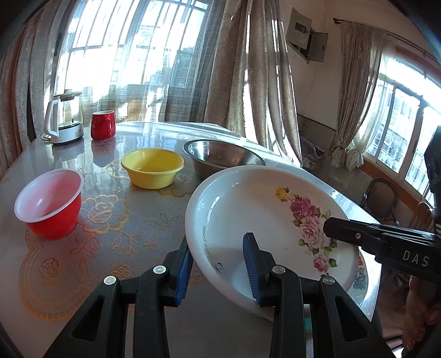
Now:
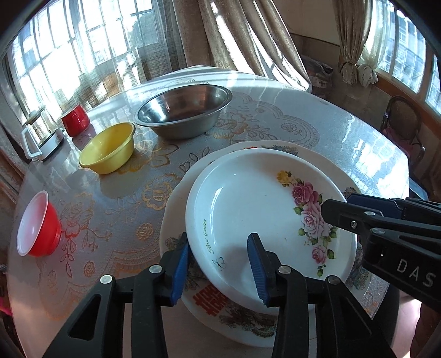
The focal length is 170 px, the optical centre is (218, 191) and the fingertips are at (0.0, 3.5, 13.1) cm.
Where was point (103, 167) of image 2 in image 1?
[144, 180]
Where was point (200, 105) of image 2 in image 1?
[234, 164]
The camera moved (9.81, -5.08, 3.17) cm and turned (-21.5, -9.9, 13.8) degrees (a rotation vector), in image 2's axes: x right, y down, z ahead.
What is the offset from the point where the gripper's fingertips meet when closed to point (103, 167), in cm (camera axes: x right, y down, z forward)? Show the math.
Match in image 1: (144, 180)
Lens distortion: too large to triangulate
Depth ≈ 21.0 cm
Right of the camera ≈ -17.5 cm
Down from the camera ≈ -3.8 cm
From the fingertips = (right, down, depth) − fingertips = (-17.5, -3.8, 21.0) − (0.0, 3.5, 13.1) = (-17.5, -7.3, 7.9) cm
Would closing now pinch that exact spot? no
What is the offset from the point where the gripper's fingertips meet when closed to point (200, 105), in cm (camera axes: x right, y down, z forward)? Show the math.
Match in image 1: (234, 164)
Lens distortion: small
Without the rotation = (234, 164) rotated by (21.5, 9.9, -13.8) degrees = (252, 81)
Disparity in x = 252 − 200 = 52 px
Pixels from centre = 252 − 218 = 34 px
Depth = (focal length × move right − pixels from centre × move ahead) / disparity = (170 × 9.81 − 34 × 3.17) / 52 = (1667.7 − 107.78) / 52 = 1559.92 / 52 = 30.0 cm
Right of the camera ≈ -3.6 cm
Down from the camera ≈ -16.9 cm
From the fingertips = (right, down, depth) − fingertips = (-3.6, -16.9, 30.0) − (0.0, 3.5, 13.1) = (-3.6, -20.4, 16.9) cm
Would closing now pinch that exact spot? no
